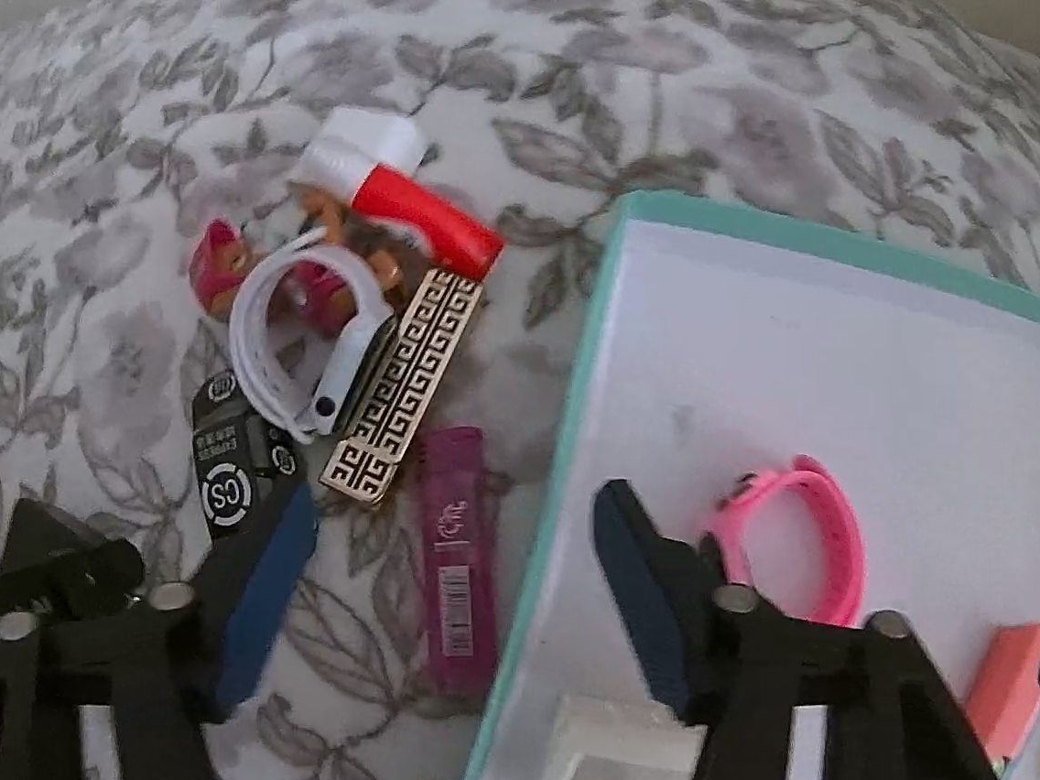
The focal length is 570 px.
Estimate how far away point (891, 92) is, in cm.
21.0
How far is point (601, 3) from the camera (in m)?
0.268
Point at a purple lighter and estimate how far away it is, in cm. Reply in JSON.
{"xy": [460, 623], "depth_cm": 14.5}
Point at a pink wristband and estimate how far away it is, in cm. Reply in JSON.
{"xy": [831, 513], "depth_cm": 13.2}
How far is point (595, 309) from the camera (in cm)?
15.6
